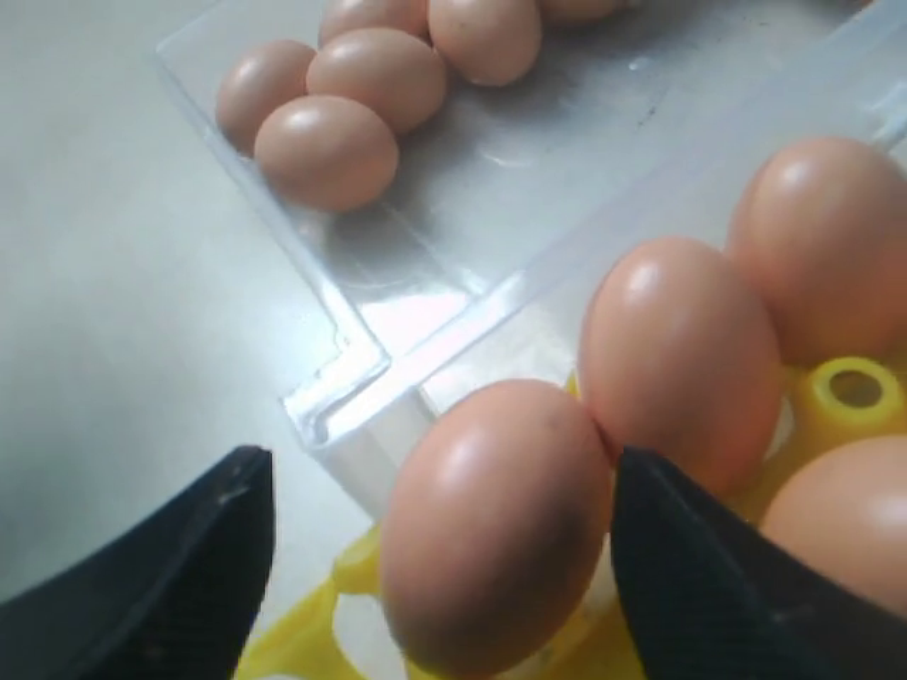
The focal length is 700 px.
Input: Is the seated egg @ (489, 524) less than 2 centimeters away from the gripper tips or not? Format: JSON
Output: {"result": true}
